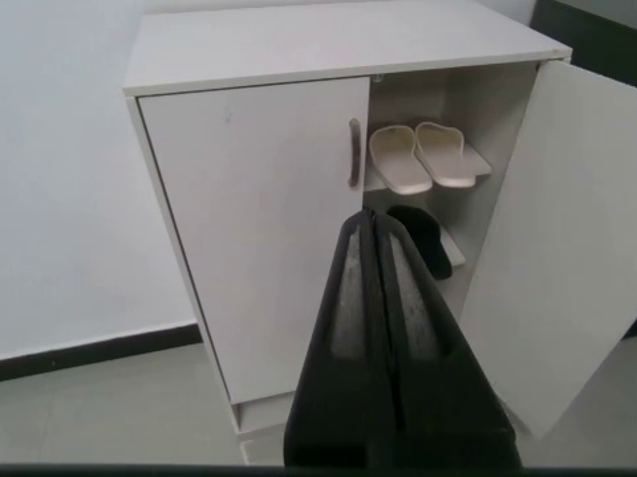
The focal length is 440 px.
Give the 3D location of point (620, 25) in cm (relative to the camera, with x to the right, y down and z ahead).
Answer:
(44.9, -31.7, 63.1)

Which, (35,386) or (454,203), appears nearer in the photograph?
(454,203)

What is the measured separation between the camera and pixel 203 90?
0.469m

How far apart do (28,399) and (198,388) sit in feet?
1.312

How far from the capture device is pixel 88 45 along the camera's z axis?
69.1 centimetres

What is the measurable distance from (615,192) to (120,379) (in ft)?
3.660

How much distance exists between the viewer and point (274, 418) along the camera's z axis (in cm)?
100.5

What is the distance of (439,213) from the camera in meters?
0.970

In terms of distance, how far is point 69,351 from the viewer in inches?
42.84

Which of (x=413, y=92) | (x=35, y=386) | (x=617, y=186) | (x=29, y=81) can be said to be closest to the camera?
(x=617, y=186)

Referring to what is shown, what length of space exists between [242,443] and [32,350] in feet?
1.812

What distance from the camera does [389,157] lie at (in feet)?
2.399

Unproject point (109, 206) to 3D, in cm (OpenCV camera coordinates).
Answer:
(-40.6, -6.3, 86.9)

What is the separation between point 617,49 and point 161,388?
115.2 cm

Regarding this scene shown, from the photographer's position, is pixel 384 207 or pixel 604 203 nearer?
pixel 604 203

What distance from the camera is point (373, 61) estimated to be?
19.33 inches

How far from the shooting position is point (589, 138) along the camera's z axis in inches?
21.89

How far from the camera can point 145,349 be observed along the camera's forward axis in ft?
3.740

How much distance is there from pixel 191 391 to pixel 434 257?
674mm

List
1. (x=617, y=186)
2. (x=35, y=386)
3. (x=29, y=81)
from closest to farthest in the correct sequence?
(x=617, y=186) → (x=29, y=81) → (x=35, y=386)

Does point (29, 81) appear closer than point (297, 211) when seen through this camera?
No

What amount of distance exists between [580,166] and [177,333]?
96.7 cm

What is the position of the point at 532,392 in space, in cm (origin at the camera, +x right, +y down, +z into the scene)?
(41.6, 30.0, 82.5)
